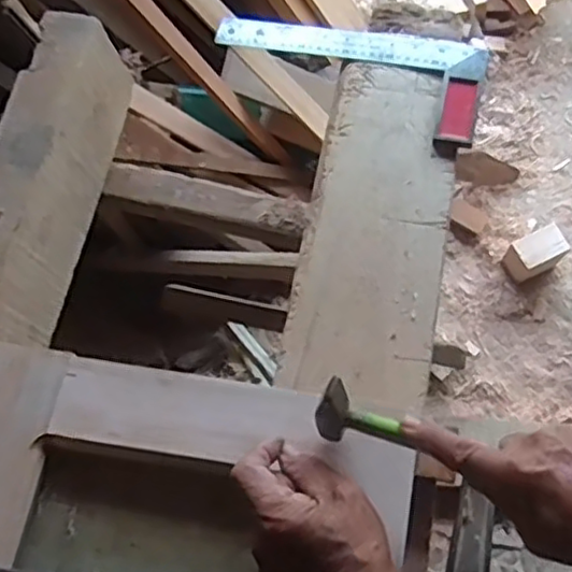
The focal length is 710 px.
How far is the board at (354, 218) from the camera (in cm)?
70.6
